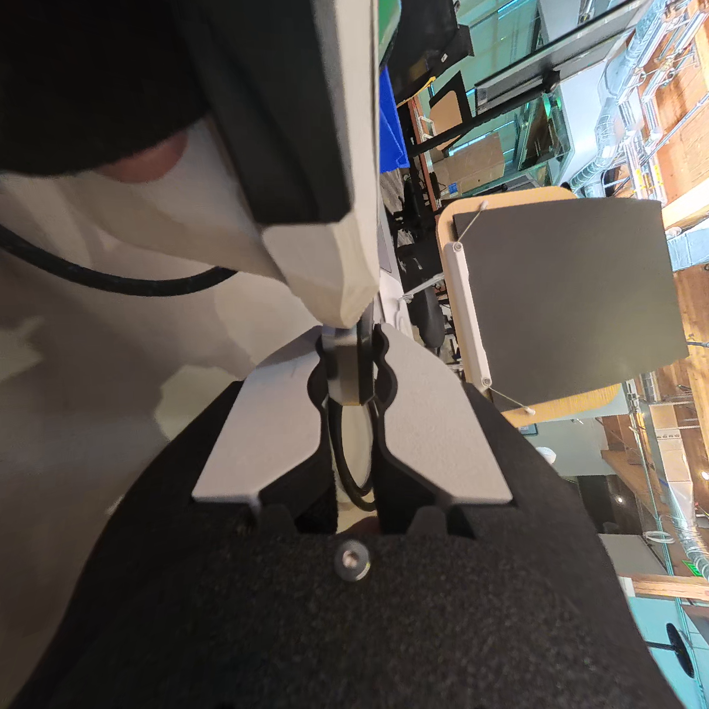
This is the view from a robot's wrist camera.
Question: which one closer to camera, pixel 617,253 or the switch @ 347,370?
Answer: The switch @ 347,370 is closer.

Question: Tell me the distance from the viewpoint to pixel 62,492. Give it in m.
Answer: I'd say 0.106 m.

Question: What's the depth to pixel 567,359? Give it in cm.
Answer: The camera is 43.6 cm from pixel 567,359.

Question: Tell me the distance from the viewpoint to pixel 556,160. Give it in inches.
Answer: About 196.7 in.

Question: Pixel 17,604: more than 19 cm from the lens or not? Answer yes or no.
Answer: no

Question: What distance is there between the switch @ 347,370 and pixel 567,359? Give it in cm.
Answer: Looks like 45.3 cm.

